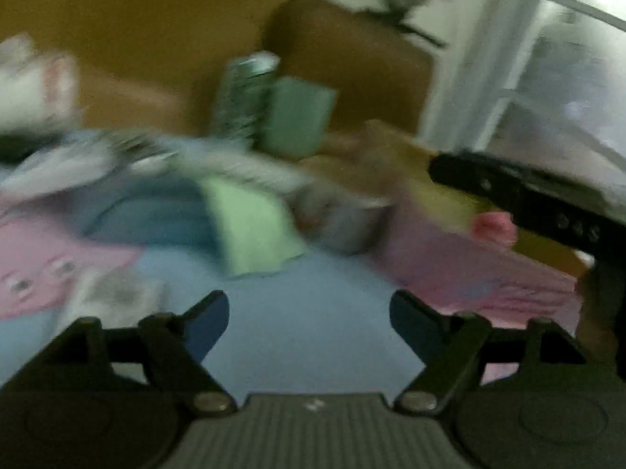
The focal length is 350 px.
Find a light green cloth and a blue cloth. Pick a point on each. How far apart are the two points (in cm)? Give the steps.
Light green cloth: at (249, 225), depth ≈ 23.5 cm
Blue cloth: at (155, 215), depth ≈ 21.5 cm
Difference across the image ≈ 6.2 cm
Depth difference = 23.5 - 21.5 = 2.0 cm
Distance = √(difference across the image² + depth difference²) = √(6.2² + 2.0²) = 6.5 cm
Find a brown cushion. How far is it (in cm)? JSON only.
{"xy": [353, 61], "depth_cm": 50.4}
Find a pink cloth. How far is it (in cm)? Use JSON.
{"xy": [470, 273], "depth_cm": 26.4}
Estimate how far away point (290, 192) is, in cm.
27.6
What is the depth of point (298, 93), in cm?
44.0
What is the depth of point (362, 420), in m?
0.053
